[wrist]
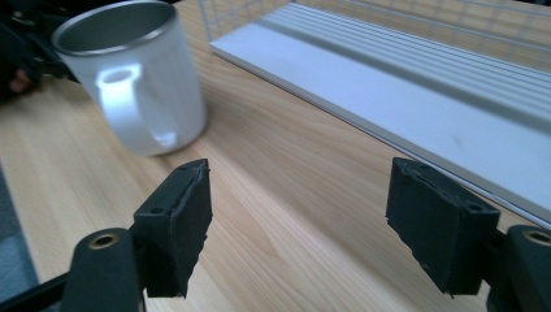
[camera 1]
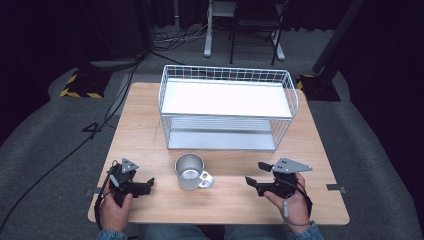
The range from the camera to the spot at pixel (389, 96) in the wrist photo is 25.2 centimeters.
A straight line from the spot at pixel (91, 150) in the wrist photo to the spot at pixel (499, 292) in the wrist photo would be 30.2 centimeters long.
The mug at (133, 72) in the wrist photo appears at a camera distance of 17.8 centimeters.
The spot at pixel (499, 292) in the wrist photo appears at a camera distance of 6.5 centimeters.
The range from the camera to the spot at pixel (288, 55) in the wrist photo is 31.3 centimeters.
